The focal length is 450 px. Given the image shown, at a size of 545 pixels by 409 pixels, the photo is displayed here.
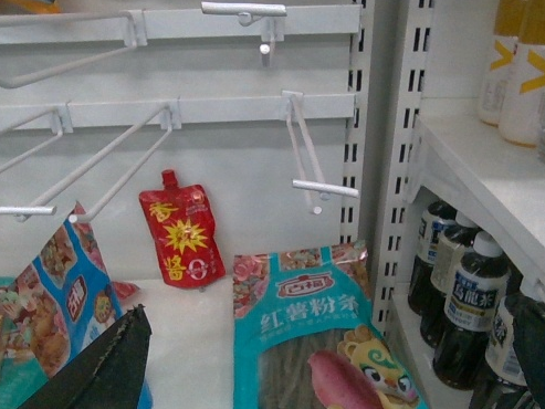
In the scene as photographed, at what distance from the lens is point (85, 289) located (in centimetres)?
40.1

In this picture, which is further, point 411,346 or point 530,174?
point 411,346

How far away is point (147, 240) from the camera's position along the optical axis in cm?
65.5

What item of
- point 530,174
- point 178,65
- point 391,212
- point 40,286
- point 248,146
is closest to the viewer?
point 40,286

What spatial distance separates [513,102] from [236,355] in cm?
41.4

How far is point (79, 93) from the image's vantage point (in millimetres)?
541

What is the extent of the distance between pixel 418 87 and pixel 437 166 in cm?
12.4

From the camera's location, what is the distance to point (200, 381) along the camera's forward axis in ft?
1.634

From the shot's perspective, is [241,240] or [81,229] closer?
[81,229]

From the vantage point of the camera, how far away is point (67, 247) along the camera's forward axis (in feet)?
1.259

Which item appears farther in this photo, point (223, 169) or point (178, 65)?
point (223, 169)

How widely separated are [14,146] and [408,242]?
1.855 feet

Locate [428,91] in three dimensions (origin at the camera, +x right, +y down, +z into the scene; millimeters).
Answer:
(202, -147, 573)

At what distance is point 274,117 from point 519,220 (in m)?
0.312

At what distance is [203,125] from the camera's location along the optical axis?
0.578 meters

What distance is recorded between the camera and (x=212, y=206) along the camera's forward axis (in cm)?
63.4

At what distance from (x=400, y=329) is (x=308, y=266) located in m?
0.174

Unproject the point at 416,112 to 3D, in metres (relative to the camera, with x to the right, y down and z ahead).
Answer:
(0.191, -0.123, 0.588)

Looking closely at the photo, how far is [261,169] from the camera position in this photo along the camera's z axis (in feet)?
2.010

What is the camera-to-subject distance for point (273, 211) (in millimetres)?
646

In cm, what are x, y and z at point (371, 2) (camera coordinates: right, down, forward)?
(11.8, -24.0, 53.1)

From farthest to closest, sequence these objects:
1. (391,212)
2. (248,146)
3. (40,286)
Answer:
(391,212), (248,146), (40,286)

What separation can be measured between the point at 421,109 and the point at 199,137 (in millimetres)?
294
